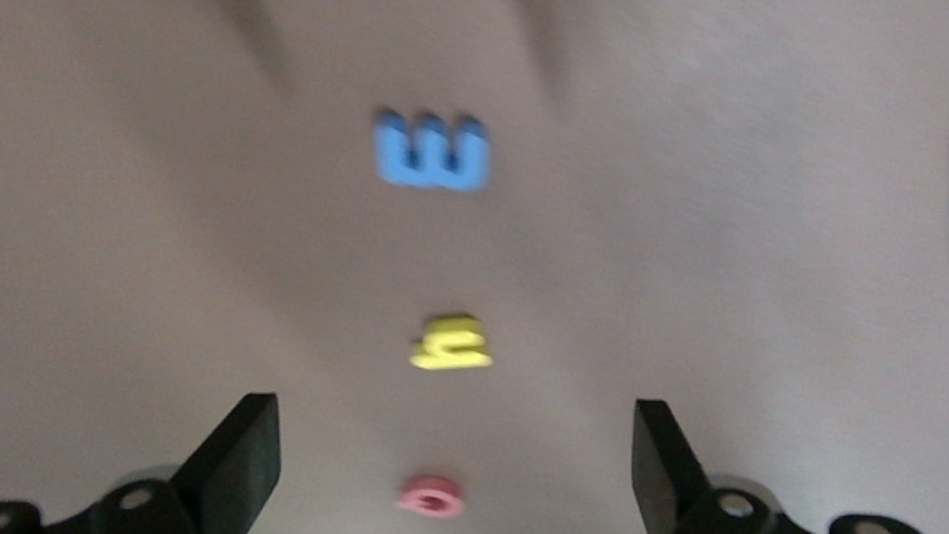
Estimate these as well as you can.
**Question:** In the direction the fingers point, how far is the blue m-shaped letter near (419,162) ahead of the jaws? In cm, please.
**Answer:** 7.3 cm

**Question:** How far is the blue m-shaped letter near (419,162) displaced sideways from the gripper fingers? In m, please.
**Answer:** left: 0.018 m

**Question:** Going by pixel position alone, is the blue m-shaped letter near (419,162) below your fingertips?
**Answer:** no

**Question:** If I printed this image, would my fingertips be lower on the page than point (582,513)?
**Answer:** no

